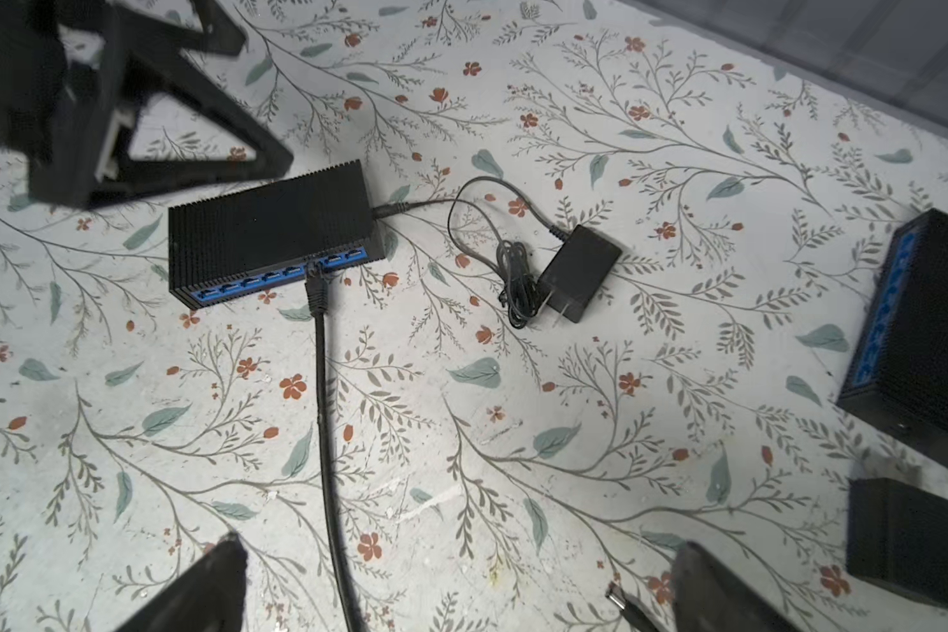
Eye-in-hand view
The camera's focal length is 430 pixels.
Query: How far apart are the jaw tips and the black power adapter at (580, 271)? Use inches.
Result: approximately 8.5 inches
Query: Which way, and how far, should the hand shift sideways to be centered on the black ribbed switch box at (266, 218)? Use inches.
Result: left: 5.1 inches
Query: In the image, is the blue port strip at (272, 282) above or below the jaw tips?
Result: above
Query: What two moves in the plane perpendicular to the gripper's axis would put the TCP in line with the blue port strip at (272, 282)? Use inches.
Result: left: 5.0 inches / down: 1.0 inches
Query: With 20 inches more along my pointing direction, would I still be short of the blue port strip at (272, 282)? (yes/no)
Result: no
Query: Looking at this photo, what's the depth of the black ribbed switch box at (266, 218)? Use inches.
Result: approximately 11.8 inches
